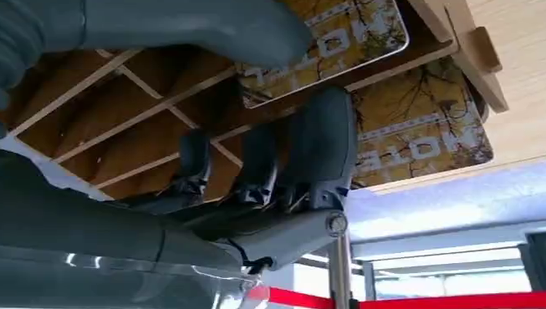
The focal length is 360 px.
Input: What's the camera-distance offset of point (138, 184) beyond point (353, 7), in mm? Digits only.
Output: 128
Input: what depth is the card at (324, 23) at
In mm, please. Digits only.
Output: 127
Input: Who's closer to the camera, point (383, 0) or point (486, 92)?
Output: point (383, 0)
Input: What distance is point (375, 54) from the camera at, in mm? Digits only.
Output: 118
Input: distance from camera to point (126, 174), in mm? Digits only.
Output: 219
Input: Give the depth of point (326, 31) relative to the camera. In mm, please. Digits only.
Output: 127
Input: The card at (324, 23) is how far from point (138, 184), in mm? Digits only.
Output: 178
